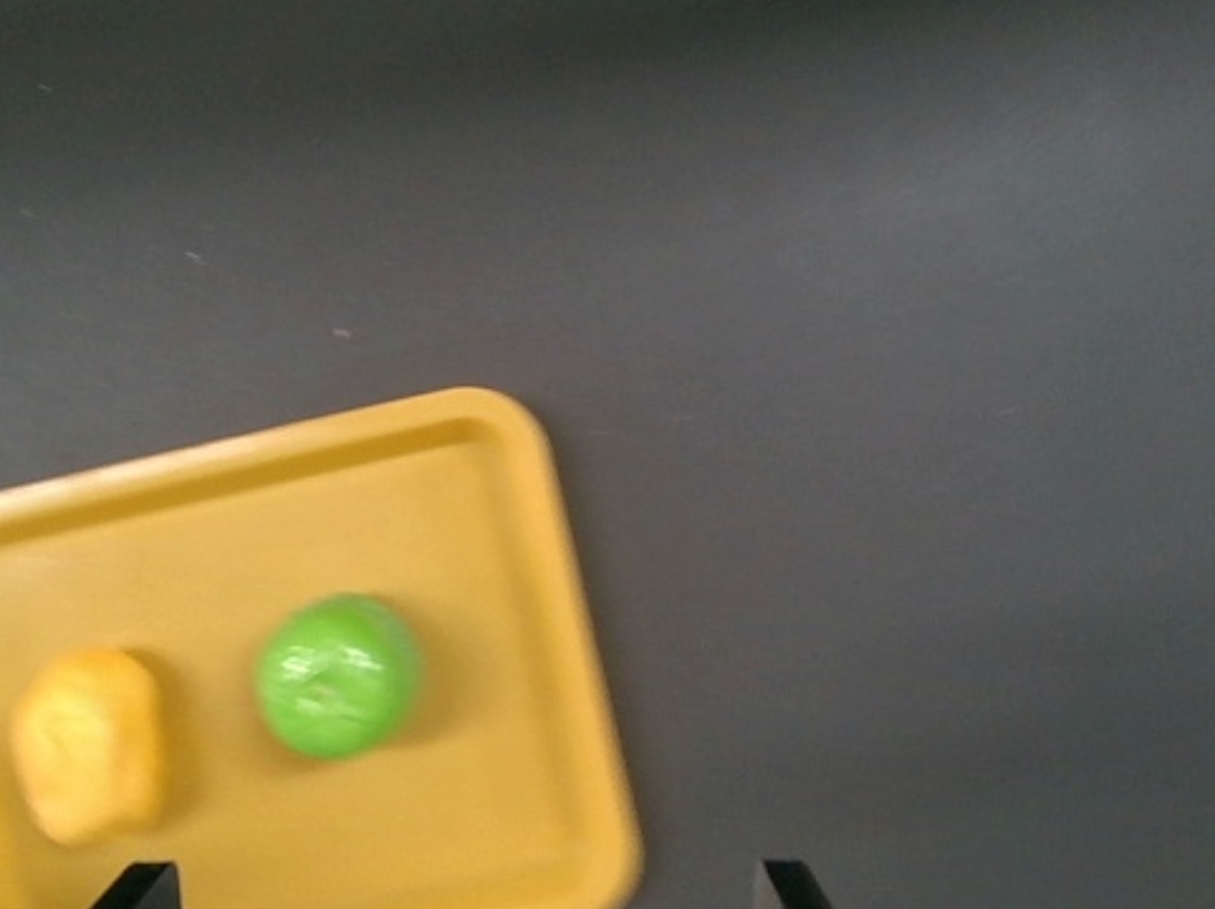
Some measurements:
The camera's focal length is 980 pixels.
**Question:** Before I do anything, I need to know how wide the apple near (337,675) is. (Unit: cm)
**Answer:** Approximately 8 cm.

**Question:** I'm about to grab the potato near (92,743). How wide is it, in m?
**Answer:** Approximately 0.07 m.

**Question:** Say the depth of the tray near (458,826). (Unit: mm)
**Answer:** Approximately 496 mm.

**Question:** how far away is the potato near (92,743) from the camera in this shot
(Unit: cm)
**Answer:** Approximately 44 cm.

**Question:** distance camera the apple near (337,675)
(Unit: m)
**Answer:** Approximately 0.43 m.

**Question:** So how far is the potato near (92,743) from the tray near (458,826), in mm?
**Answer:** Approximately 180 mm.

